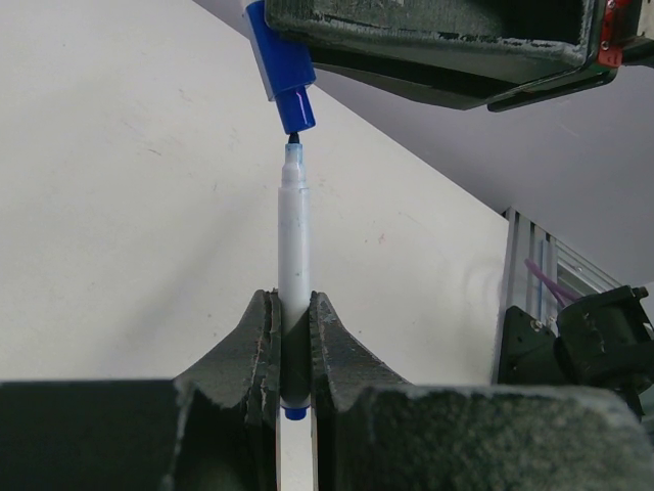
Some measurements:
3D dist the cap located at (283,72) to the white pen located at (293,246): 0.047 m.
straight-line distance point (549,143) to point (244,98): 0.417 m.
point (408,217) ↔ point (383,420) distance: 0.534 m.
